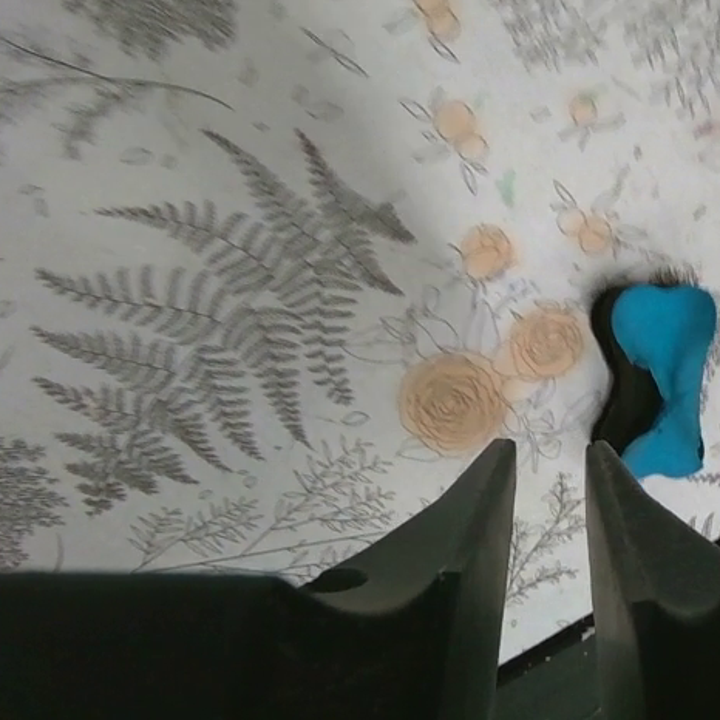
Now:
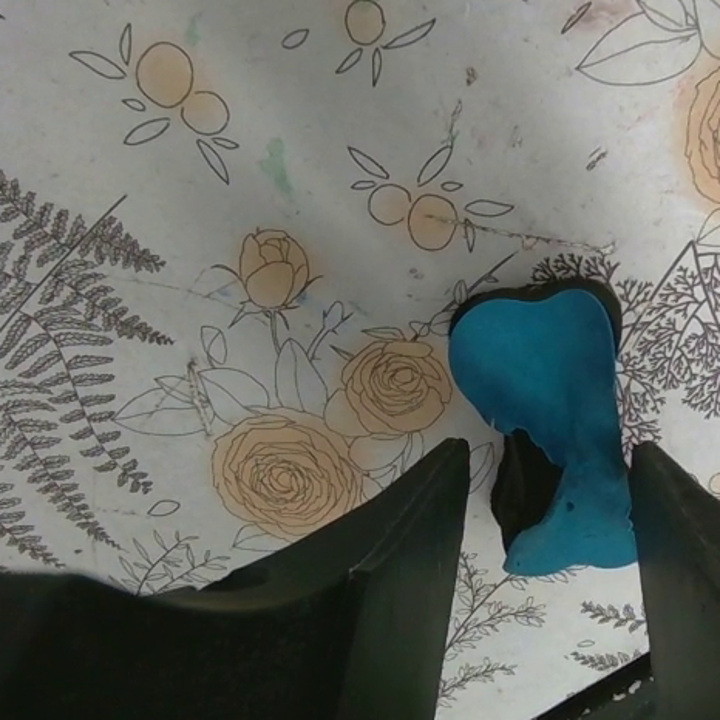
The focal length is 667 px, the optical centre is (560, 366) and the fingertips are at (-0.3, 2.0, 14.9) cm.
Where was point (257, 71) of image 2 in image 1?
[511, 128]
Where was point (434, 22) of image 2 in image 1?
[623, 119]
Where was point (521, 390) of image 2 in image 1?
[647, 345]
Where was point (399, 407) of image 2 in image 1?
[544, 358]
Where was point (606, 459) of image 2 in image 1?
[691, 400]
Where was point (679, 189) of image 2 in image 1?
out of view
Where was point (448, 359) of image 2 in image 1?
[589, 326]
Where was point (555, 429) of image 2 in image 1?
[663, 374]
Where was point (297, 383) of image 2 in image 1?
[480, 333]
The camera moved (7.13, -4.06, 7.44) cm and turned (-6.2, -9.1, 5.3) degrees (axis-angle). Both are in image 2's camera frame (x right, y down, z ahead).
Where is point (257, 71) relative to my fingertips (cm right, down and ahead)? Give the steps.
Same point in image 1: (511, 128)
Lens distortion: small
Without the rotation = (511, 128) rotated by (6.2, 9.1, -5.3) degrees = (591, 44)
Disparity in x = 591 - 257 = 334 px
Pixels from centre = 591 - 560 = 31 px
Depth = (focal length × move right - pixels from centre × move ahead) / disparity = (667 × 7.13 - 31 × 7.44) / 334 = (4755.71 - 230.64) / 334 = 4525.07 / 334 = 13.5 cm
Right of the camera = (x - centre x) × depth / focal length = (257 - 560) × 13.5 / 667 = -6.1 cm
Down from the camera = (y - centre y) × depth / focal length = (71 - 366) × 13.5 / 667 = -6.0 cm
From the fingertips = (right, down, depth) - fingertips = (-6.1, -6.0, 13.5) - (-0.3, 2.0, 14.9) = (-5.8, -8.0, -1.4) cm
Would the fingertips close on that exact spot? no
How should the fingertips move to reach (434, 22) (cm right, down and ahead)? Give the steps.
Same point in image 1: (623, 119)
Lens distortion: small
Without the rotation = (623, 119) rotated by (6.2, 9.1, -5.3) degrees = (710, 15)
Disparity in x = 710 - 434 = 276 px
Pixels from centre = 710 - 560 = 150 px
Depth = (focal length × move right - pixels from centre × move ahead) / disparity = (667 × 7.13 - 150 × 7.44) / 276 = (4755.71 - 1116) / 276 = 3639.71 / 276 = 13.2 cm
Right of the camera = (x - centre x) × depth / focal length = (434 - 560) × 13.2 / 667 = -2.5 cm
Down from the camera = (y - centre y) × depth / focal length = (22 - 366) × 13.2 / 667 = -6.8 cm
From the fingertips = (right, down, depth) - fingertips = (-2.5, -6.8, 13.2) - (-0.3, 2.0, 14.9) = (-2.2, -8.8, -1.7) cm
Would the fingertips close on that exact spot? no
